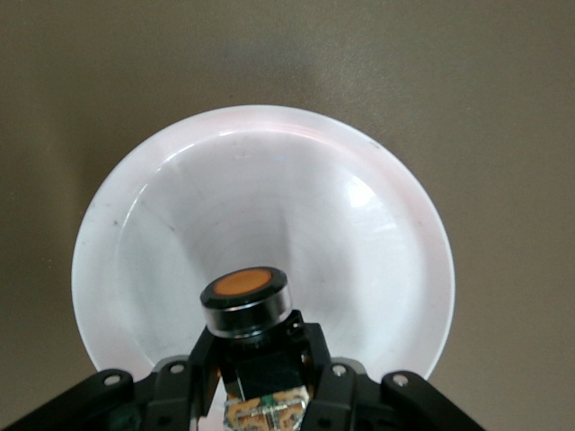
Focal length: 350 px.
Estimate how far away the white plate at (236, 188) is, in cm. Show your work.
Real size ≈ 17.5 cm
Opposite edges: (78, 241), (449, 244)
Size in pixels = √((449 − 78)² + (244 − 241)²) = 371 px
Depth = focal length × real size / size in pixels = 350 × 17.5 / 371 = 16.5 cm
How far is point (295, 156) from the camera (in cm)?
16.8
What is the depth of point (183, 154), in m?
0.165
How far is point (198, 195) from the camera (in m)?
0.173
